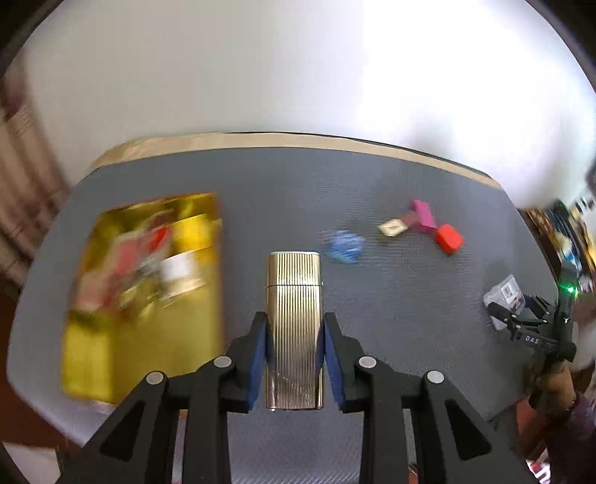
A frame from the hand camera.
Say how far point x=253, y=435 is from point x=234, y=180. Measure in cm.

36.1 centimeters.

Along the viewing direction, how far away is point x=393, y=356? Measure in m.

0.226 meters.

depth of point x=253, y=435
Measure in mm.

172 millimeters.

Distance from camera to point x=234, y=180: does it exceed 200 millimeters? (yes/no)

Yes.

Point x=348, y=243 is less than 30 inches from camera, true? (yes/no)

Yes.

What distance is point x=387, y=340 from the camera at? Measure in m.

0.237 meters.

